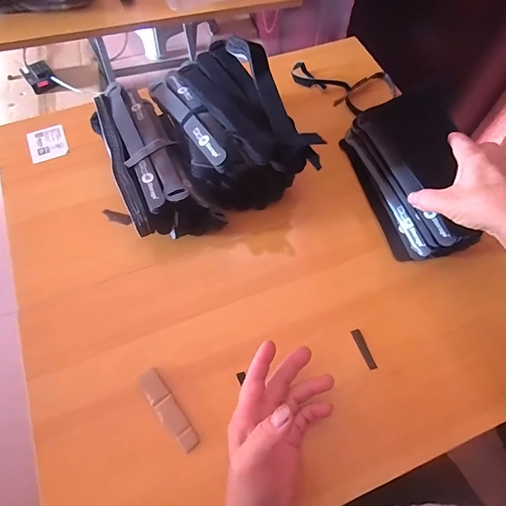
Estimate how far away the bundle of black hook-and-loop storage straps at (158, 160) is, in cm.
45.7
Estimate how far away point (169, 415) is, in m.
0.370
